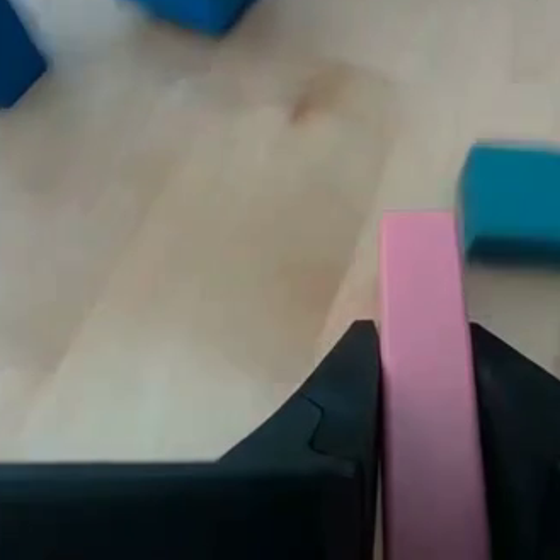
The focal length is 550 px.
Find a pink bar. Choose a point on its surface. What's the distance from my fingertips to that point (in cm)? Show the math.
Where the fingertips would meet: pixel (411, 355), depth: about 11.0 cm
Pink bar: pixel (433, 472), depth: about 7.4 cm
Forward = object depth - fingertip depth = 7.4 - 11.0 = -3.6 cm
Right of the fingertips: about 0.0 cm
Down from the fingertips: about 0.9 cm
Straight-line distance = sqrt(forward^2 + right^2 + down^2) = sqrt((-3.6)^2 + 0.0^2 + 0.9^2) = 3.7 cm
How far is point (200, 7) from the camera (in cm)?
13.9
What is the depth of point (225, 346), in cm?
10.7
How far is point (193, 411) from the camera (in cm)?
10.1
